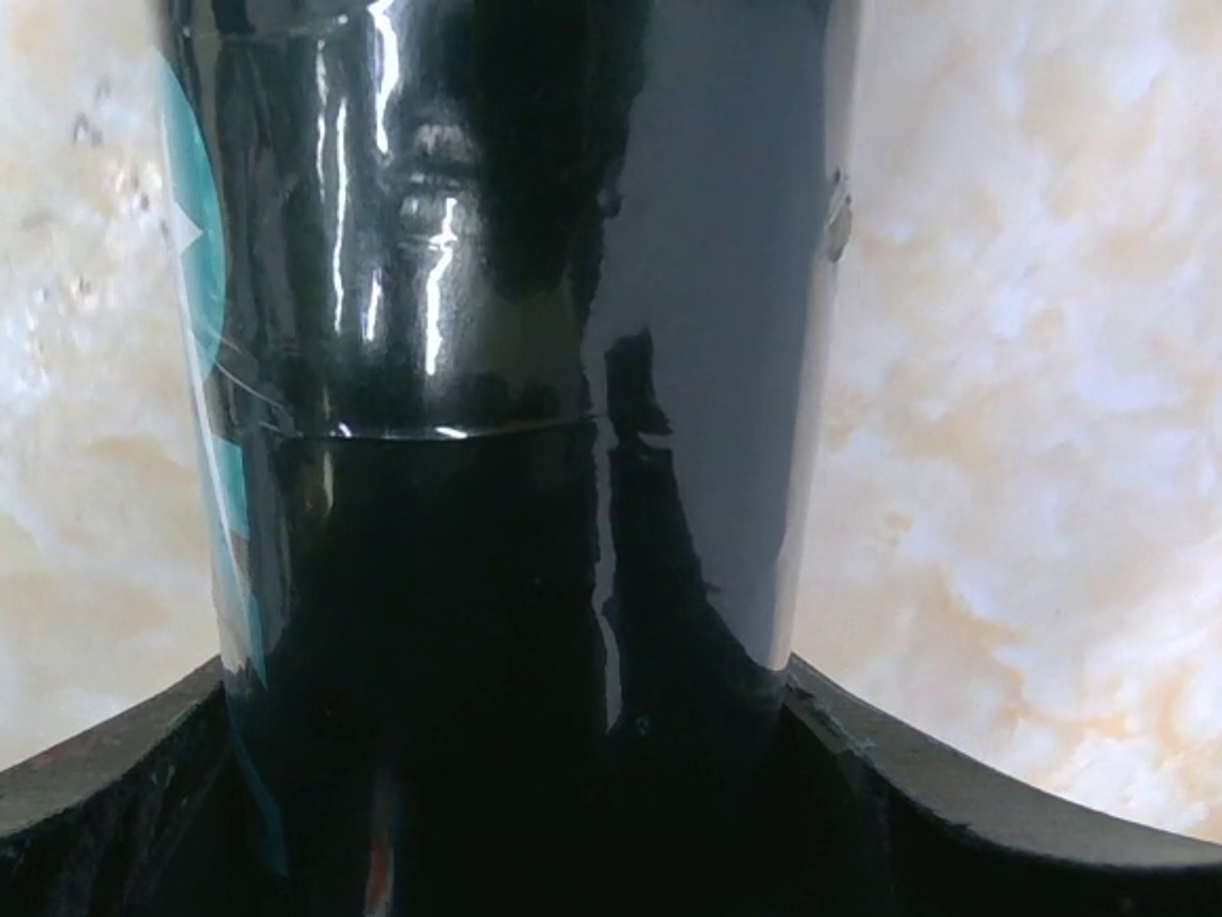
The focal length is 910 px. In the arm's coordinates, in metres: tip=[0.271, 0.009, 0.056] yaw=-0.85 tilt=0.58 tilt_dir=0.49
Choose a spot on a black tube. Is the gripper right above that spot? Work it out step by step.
Black tube: at (515, 222)
Spot straight below the gripper: (513, 637)
Offset right in the image ≈ -0.010 m
Offset up in the image ≈ 0.065 m
Image right, in the arm's axes = (cos(yaw), sin(yaw)) = (cos(-0.85), sin(-0.85)) = (0.660, -0.751)
Image up, in the arm's axes = (-sin(yaw), cos(yaw)) = (0.751, 0.660)
Move = offset right × image right + offset up × image up = -0.010 × (0.660, -0.751) + 0.065 × (0.751, 0.660) = (0.042, 0.050) m
Target = tip + move = (0.271, 0.009) + (0.042, 0.050) = (0.313, 0.059) m
Length of the move = √(0.042² + 0.050²) = 0.065 m
Lined up (within 0.02 m)? 0.065 ≥ 0.02, so no
